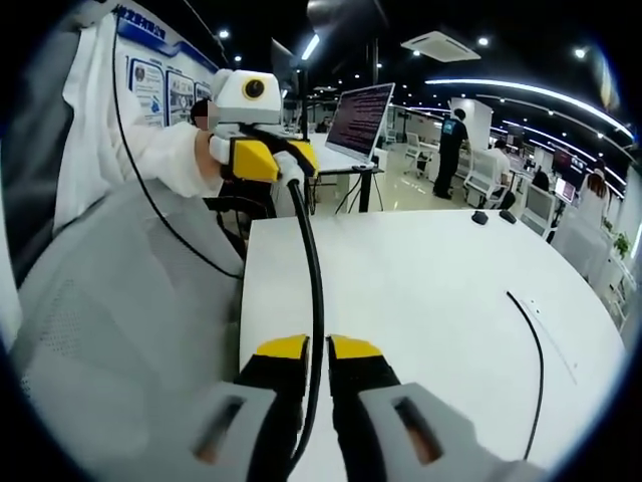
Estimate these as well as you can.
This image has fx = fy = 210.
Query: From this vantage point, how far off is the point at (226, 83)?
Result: Depth: 15.9 centimetres.
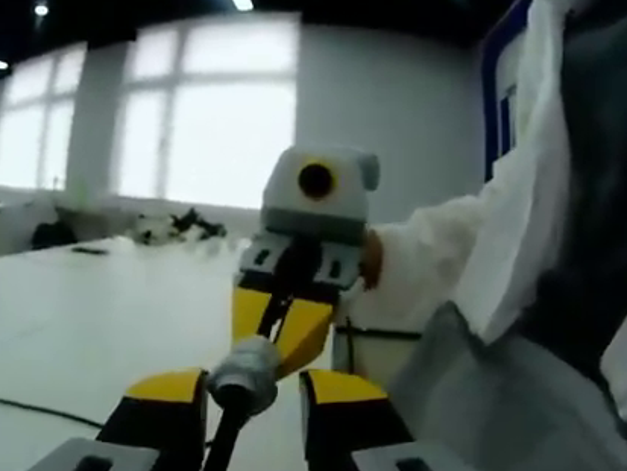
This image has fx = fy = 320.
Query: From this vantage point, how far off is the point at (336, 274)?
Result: Depth: 20.2 centimetres.
